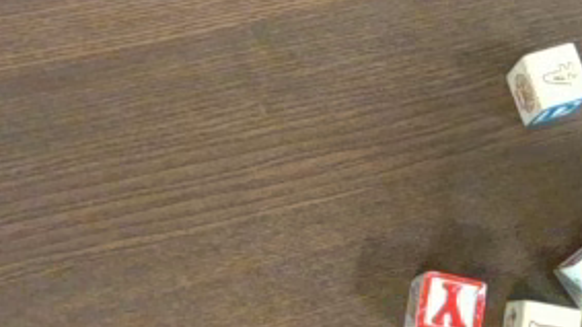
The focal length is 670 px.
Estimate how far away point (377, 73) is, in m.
0.366
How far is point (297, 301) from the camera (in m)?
0.334
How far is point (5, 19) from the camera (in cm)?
34.3
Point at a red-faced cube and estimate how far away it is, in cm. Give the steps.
Location: (445, 309)
Edge pixels: (410, 301), (483, 314)
Apparent span = sqrt((483 - 410)^2 + (314 - 301)^2) = 74 px
Physical span ≈ 3.5 cm
Distance from the camera = focal length * physical span / apparent span = 670 * 3.5 / 74 = 31.7 cm
